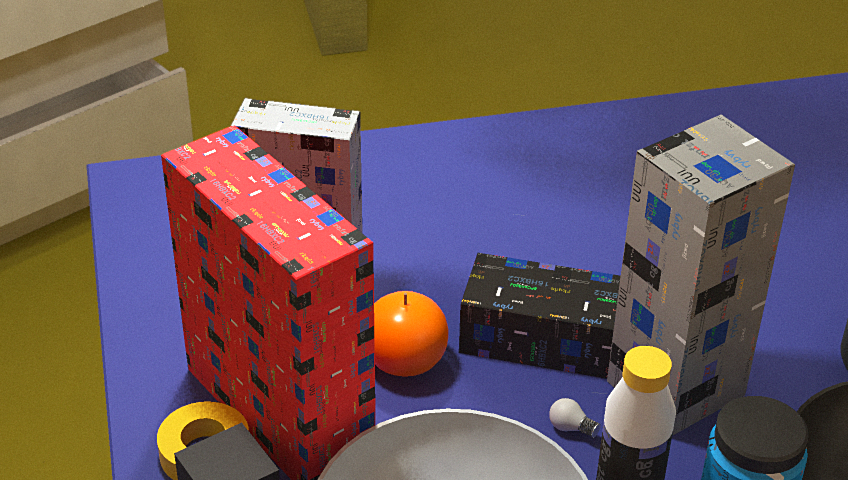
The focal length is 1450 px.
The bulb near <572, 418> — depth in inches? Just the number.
41.5
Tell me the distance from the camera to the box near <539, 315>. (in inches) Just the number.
42.8
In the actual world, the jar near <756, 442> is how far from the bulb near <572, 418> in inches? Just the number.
6.8
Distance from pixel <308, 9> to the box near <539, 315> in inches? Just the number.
78.2
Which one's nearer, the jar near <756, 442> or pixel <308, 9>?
jar near <756, 442>
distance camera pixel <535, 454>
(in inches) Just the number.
39.3
